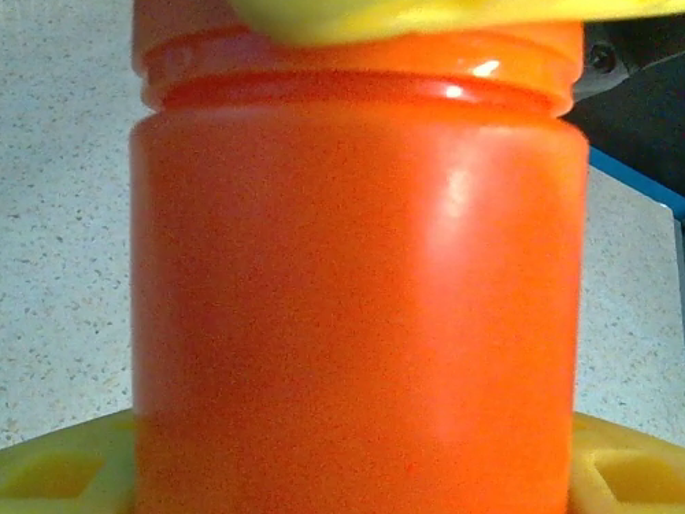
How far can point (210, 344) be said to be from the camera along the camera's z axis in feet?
0.16

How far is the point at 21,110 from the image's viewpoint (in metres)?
0.39

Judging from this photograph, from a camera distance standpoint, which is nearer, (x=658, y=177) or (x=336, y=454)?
(x=336, y=454)

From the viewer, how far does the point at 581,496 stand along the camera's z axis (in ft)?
0.20

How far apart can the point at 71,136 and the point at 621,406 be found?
0.45 metres

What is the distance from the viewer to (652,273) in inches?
20.29

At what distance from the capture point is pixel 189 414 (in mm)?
52

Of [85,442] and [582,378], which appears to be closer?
[85,442]

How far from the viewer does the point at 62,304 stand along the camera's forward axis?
30.9 cm

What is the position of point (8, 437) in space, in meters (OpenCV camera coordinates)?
(-0.163, 0.088, 0.260)

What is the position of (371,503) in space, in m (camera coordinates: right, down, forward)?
(0.003, 0.022, 0.049)

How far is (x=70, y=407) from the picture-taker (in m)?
0.28

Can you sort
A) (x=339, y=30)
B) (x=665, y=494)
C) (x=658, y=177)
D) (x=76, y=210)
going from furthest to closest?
(x=658, y=177) → (x=76, y=210) → (x=665, y=494) → (x=339, y=30)

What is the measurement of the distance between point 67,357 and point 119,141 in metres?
0.18

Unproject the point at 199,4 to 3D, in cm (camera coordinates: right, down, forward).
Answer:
(-1.3, -2.3, 4.8)

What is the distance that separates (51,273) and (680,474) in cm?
33.4

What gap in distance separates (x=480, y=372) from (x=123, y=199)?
0.36 meters

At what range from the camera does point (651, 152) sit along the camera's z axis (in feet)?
2.07

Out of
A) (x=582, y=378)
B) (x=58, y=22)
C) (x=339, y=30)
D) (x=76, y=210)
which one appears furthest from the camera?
(x=58, y=22)

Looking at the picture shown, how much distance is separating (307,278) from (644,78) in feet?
2.18

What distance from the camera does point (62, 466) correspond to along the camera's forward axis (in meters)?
0.07

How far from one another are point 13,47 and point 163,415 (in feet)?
1.61

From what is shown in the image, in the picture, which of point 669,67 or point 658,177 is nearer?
point 669,67
